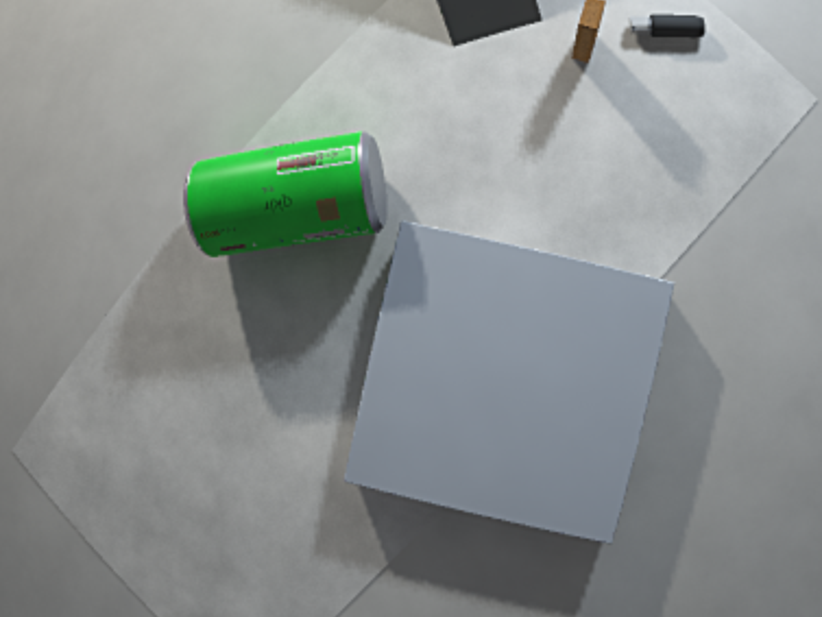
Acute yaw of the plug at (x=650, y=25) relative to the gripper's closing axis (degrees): 2
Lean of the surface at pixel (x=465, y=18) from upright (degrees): 60
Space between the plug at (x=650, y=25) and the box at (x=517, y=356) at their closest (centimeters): 17.2
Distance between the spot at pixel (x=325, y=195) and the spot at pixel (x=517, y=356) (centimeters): 15.2
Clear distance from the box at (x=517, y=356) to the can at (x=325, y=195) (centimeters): 1.0
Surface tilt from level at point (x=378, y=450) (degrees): 0
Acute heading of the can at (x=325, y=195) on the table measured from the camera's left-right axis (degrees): 6
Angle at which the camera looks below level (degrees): 81
